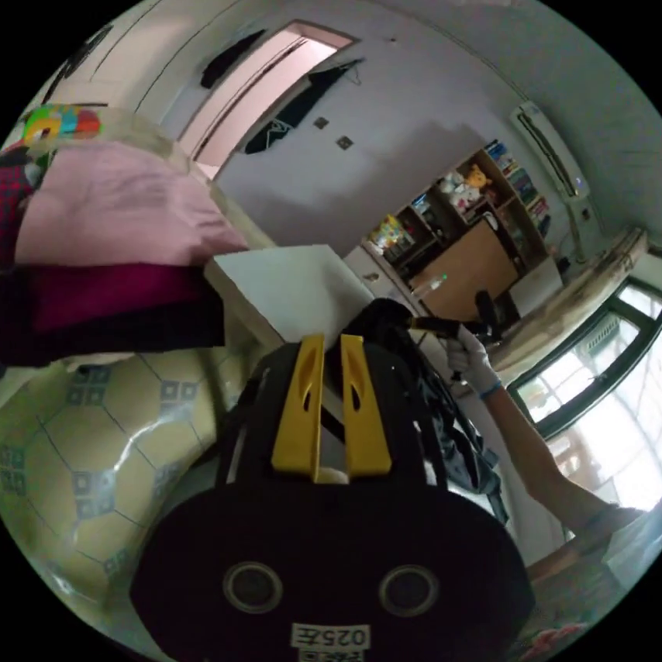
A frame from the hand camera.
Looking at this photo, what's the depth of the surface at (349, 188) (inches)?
59.4
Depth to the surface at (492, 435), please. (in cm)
98.4
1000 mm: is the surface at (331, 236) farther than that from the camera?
yes
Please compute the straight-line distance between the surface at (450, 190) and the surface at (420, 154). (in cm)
44.5
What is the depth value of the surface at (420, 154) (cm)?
125.6
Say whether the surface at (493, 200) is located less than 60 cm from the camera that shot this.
no
